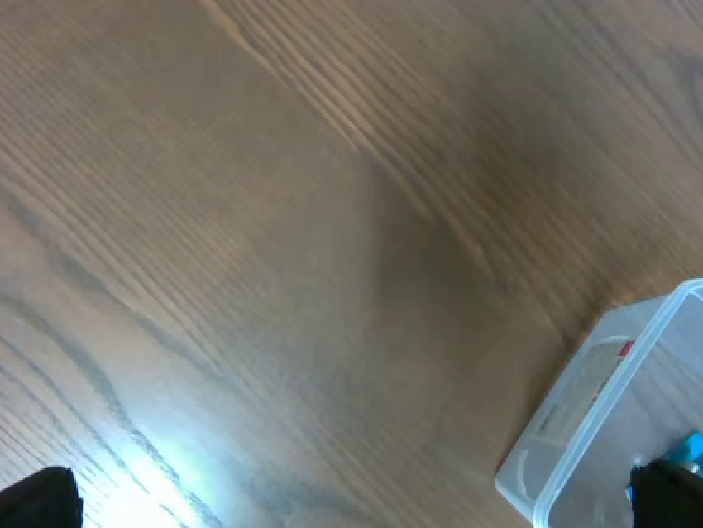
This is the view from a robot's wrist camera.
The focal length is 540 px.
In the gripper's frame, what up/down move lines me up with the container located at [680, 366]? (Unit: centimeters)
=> You'd move 15.8 cm down.
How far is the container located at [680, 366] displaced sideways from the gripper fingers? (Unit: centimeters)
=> Something like 23.7 cm to the right.
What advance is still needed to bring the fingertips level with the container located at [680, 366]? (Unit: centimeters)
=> 27.9 cm forward.
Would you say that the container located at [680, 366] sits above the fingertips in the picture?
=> Yes.
